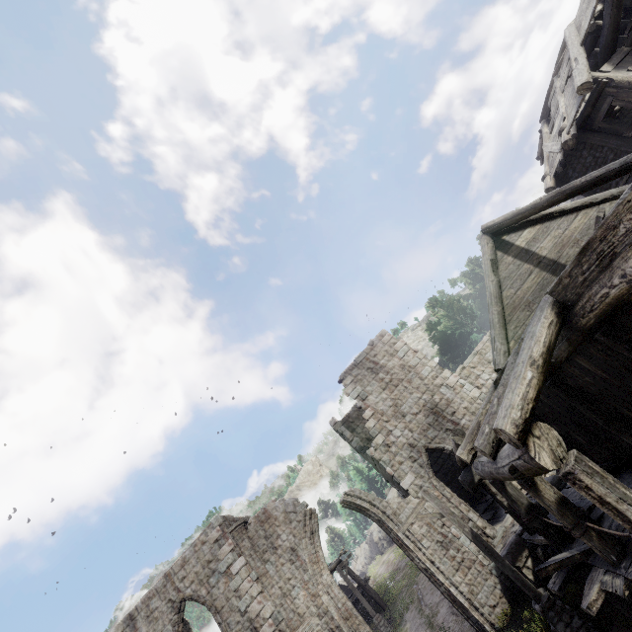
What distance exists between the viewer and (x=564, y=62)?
16578 mm

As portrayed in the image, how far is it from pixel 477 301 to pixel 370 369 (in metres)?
60.9

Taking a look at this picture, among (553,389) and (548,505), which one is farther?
(553,389)

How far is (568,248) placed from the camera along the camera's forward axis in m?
10.6

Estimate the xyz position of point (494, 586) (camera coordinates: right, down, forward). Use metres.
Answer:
(6.78, 10.28, 12.02)

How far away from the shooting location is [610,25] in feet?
43.9

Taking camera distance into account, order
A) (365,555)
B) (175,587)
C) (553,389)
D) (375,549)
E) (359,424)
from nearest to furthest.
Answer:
(553,389) → (175,587) → (359,424) → (375,549) → (365,555)

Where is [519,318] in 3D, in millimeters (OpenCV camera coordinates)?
(6408, 78, 9930)

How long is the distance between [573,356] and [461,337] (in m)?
49.7

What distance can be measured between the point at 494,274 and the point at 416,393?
814 cm

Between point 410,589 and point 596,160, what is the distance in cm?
2915

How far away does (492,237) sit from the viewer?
1139cm

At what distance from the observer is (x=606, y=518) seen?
20.9 ft

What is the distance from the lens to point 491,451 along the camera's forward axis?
629 centimetres

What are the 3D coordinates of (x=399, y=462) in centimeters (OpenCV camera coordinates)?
(397, 698, 1503)

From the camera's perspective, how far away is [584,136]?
14.6 m

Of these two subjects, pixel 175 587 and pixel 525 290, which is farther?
pixel 175 587

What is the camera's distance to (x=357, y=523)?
73188 mm

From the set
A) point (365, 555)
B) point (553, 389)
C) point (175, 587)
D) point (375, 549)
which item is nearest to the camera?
point (553, 389)

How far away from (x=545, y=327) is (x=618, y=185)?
52.1 ft

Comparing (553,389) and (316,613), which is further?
(316,613)

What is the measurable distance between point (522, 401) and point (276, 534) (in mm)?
14258

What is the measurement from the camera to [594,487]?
3982 millimetres
